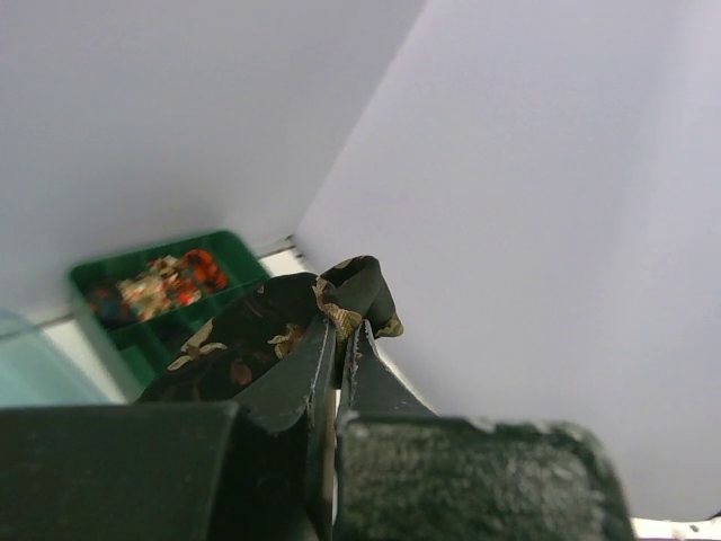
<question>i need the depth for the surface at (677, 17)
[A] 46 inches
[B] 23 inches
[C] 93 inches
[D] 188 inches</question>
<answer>B</answer>
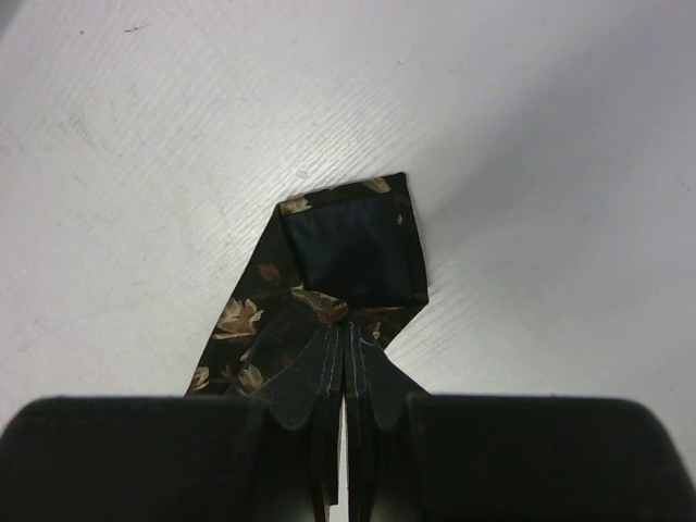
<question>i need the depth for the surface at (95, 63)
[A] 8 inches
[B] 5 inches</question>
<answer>A</answer>
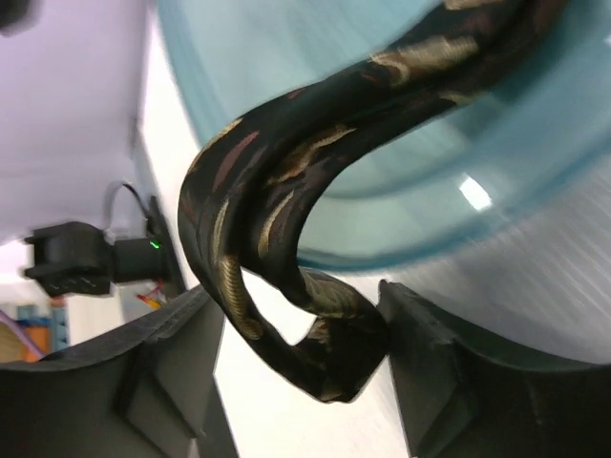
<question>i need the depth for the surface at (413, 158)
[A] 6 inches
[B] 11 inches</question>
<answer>A</answer>
